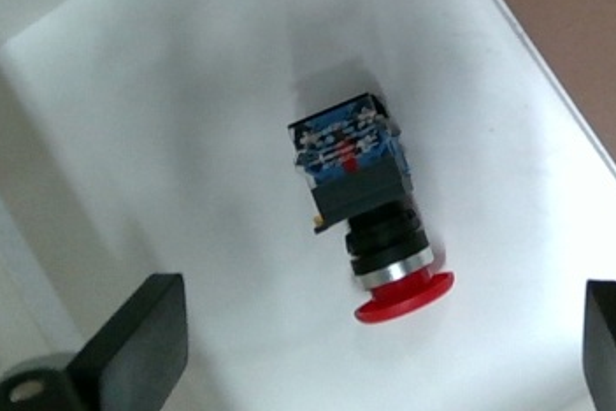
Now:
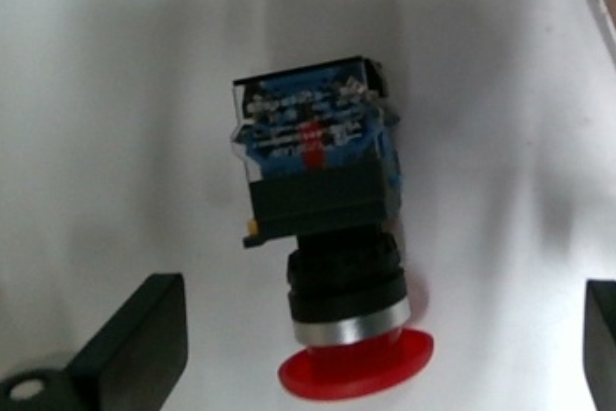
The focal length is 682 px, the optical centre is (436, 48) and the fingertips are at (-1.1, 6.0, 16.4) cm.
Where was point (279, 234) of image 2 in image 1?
[337, 220]
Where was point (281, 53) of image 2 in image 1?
[310, 100]
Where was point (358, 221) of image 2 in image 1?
[387, 199]
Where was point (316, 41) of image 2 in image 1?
[331, 88]
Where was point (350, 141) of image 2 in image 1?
[371, 148]
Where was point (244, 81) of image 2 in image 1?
[294, 124]
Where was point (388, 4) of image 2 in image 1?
[377, 54]
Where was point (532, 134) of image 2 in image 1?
[493, 123]
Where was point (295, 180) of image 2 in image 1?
[340, 181]
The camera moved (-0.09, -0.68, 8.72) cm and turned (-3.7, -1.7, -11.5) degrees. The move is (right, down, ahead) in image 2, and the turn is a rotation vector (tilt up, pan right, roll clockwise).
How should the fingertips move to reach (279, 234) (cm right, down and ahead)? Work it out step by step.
Match in image 1: (337, 220)
Lens distortion: small
Corrected for the turn = (337, 220) rotated by (3.7, 1.7, 11.5) degrees = (331, 153)
Shift in y = 153 - 234 = -81 px
Pixels from centre = 153 - 48 = 105 px
Depth = (focal length * move down - pixels from centre * move ahead) / shift = (682 * (-0.68) - 105 * 8.72) / (-81) = (-463.76 - 915.6) / (-81) = -1379.36 / (-81) = 17.0 cm
Right of the camera = (x - centre x) * depth / focal length = (279 - 436) * 17.0 / 682 = -3.9 cm
Down from the camera = (y - centre y) * depth / focal length = (234 - 48) * 17.0 / 682 = 4.6 cm
Offset = (right, down, depth) - fingertips = (-3.9, 4.6, 17.0) - (-1.1, 6.0, 16.4) = (-2.8, -1.4, 0.6) cm
Between the fingers? maybe
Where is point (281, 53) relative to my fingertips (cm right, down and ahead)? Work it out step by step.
Match in image 1: (310, 100)
Lens distortion: small
Corrected for the turn = (310, 100) rotated by (3.7, 1.7, 11.5) degrees = (328, 32)
Shift in x = 328 - 281 = 47 px
Pixels from centre = 328 - 436 = -108 px
Depth = (focal length * move right - pixels from centre * move ahead) / shift = (682 * (-0.09) - (-108) * 8.72) / 47 = (-61.38 - (-941.76)) / 47 = 880.38 / 47 = 18.7 cm
Right of the camera = (x - centre x) * depth / focal length = (281 - 436) * 18.7 / 682 = -4.2 cm
Down from the camera = (y - centre y) * depth / focal length = (53 - 48) * 18.7 / 682 = 0.1 cm
Offset = (right, down, depth) - fingertips = (-4.2, 0.1, 18.7) - (-1.1, 6.0, 16.4) = (-3.1, -5.9, 2.3) cm
Between the fingers? no
